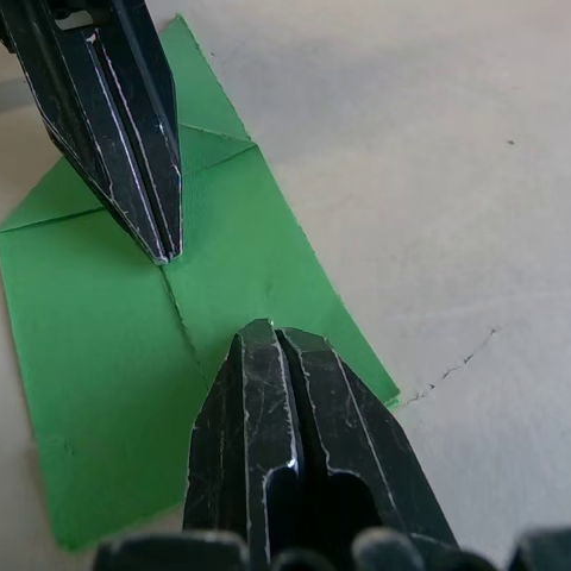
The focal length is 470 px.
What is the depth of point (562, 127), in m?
0.14
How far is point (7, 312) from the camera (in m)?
0.11
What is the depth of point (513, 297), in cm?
11.3
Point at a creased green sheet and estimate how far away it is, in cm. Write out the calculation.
Pixel: (121, 338)
Edges: (20, 362), (288, 208)
Size in the image = sqrt((288 - 20)^2 + (362 - 208)^2) = 309 px
Actual size ≈ 7.5 cm
Distance from the camera = focal length * actual size / size in the image = 470 * 7.5 / 309 = 11.4 cm
